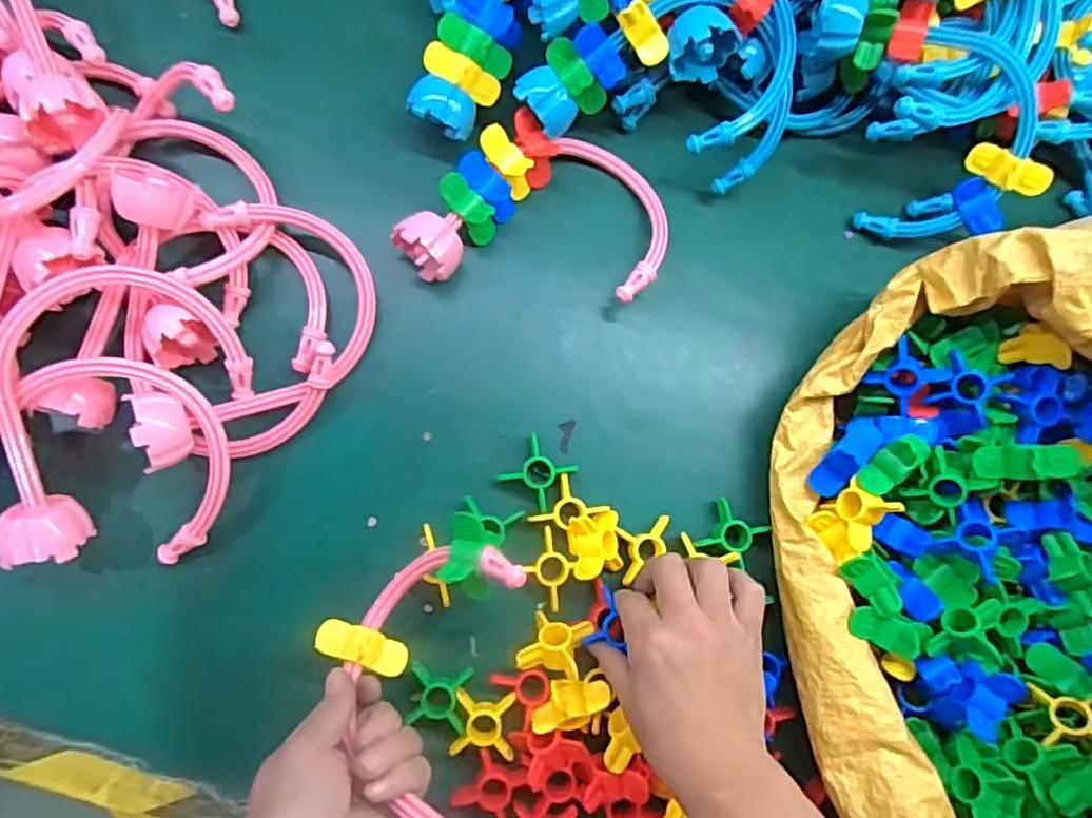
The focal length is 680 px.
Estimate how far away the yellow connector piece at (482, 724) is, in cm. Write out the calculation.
Edges: (510, 692), (509, 761)
Real size ≈ 4.8 cm
Size in the image = √((510 - 509)² + (761 - 692)²) = 69 px
Distance = focal length × real size / size in the image = 680 × 4.8 / 69 = 47.3 cm
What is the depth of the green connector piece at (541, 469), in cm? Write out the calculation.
Edges: (535, 434), (497, 481)
Real size ≈ 4.4 cm
Size in the image = √((535 - 497)² + (481 - 434)²) = 60 px
Distance = focal length × real size / size in the image = 680 × 4.4 / 60 = 49.9 cm
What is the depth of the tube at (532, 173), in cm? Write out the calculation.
Edges: (394, 226), (666, 254)
Real size ≈ 20.2 cm
Size in the image = √((666 - 394)² + (254 - 226)²) = 273 px
Distance = focal length × real size / size in the image = 680 × 20.2 / 273 = 50.3 cm
